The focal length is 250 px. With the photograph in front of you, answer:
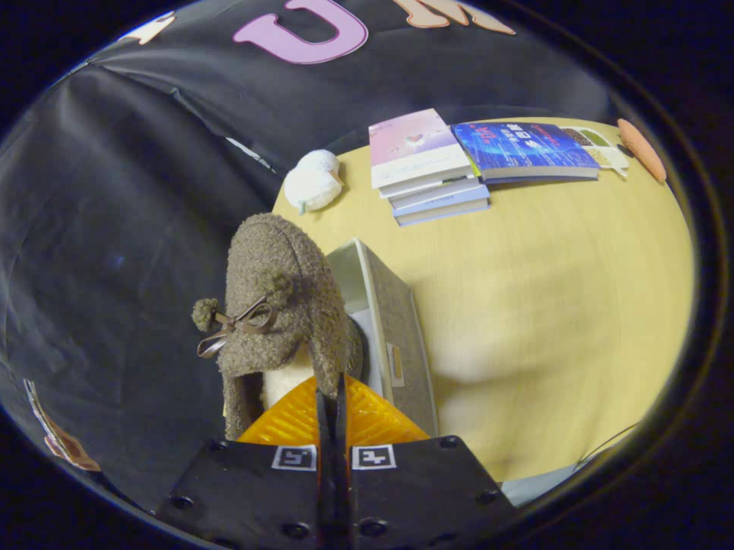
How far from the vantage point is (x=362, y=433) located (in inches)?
3.14

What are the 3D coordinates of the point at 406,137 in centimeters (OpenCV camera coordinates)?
(8.3, -29.8, 40.8)

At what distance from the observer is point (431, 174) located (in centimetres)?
34.0

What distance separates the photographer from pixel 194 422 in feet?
1.570

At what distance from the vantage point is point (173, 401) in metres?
0.448

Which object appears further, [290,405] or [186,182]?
[186,182]

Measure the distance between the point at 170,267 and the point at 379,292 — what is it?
615mm

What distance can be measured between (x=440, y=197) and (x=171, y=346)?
0.740 metres

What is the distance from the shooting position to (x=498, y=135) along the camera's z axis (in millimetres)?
354

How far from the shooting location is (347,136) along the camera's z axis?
72.5 cm

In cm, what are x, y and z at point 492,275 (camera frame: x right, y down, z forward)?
(17.8, -0.1, 32.3)

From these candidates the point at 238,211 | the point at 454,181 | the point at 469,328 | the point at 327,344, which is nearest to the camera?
the point at 327,344

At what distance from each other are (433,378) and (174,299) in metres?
0.648

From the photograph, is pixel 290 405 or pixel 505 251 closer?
pixel 290 405

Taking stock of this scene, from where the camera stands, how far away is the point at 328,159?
541 mm

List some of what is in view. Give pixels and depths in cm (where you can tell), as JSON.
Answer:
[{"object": "dark cloth wall", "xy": [107, 252]}, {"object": "storage box", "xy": [401, 336], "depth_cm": 22.8}, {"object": "blue book", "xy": [522, 150], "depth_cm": 31.8}, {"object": "yellowish table", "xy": [564, 305]}, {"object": "small bow", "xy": [235, 325]}]

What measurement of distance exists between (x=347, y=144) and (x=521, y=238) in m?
0.691

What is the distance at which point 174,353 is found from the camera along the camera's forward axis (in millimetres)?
497
